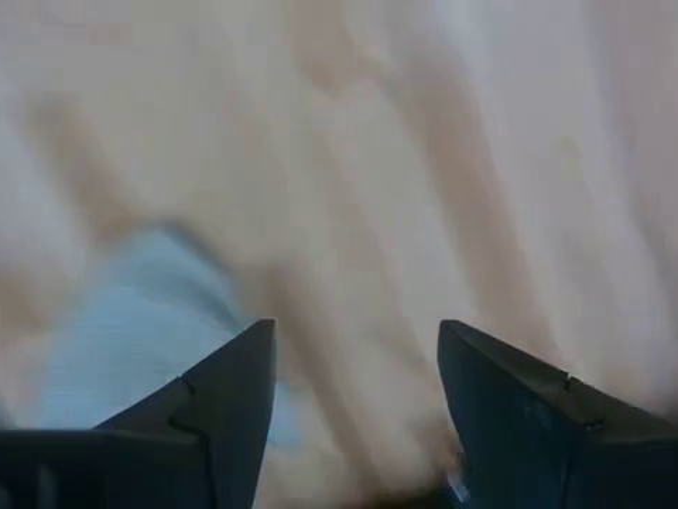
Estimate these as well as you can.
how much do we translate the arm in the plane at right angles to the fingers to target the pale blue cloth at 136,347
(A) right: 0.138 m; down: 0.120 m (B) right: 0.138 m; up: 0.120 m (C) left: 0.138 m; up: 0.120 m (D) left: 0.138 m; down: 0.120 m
D
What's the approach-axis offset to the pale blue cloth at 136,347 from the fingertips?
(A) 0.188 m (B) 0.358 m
A
